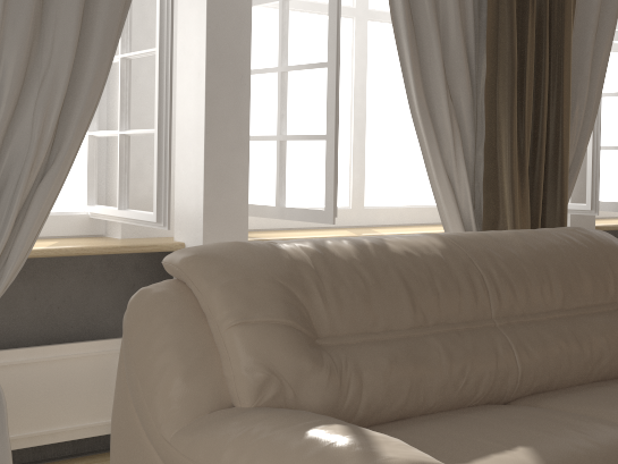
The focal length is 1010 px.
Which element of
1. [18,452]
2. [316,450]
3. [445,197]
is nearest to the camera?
[316,450]

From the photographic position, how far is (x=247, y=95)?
3705 millimetres

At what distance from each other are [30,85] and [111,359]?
124 cm

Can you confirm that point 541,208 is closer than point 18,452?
No

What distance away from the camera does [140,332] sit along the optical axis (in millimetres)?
2500

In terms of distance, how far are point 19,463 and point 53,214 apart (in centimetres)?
91

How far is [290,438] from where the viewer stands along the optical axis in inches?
81.7

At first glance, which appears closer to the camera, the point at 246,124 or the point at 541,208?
the point at 246,124

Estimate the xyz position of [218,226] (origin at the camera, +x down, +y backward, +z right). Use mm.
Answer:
(-21, -3663, -332)

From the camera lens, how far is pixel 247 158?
3.72 meters

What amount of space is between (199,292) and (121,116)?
1.25 metres

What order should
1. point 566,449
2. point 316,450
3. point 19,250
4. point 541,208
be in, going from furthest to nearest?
1. point 541,208
2. point 19,250
3. point 566,449
4. point 316,450

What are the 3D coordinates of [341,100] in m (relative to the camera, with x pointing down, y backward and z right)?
(-0.62, -4.70, 0.15)

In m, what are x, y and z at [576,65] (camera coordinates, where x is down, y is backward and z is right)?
(-0.72, -4.34, 1.15)

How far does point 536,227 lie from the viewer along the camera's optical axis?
164 inches

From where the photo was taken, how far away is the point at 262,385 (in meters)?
2.35

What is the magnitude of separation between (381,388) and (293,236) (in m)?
1.65

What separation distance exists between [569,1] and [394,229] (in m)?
1.26

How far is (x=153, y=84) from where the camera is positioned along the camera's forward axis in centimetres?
386

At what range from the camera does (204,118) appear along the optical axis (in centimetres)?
359

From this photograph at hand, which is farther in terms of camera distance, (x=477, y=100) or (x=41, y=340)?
(x=477, y=100)

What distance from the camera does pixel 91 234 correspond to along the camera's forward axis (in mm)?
3866

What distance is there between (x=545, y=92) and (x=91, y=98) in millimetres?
1991
